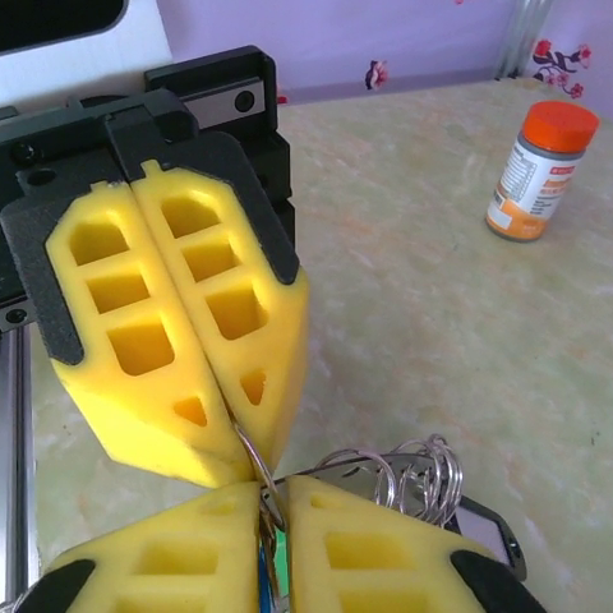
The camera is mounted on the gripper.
Prompt: How much more must the gripper move forward for its fingers to be level with the bottle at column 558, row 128?
Response: 32.7 cm

Prompt: Would the gripper have to move left or right to meet the bottle?
Response: Right

Prompt: in the cam frame, jaws up or down toward the bottle
Response: Up

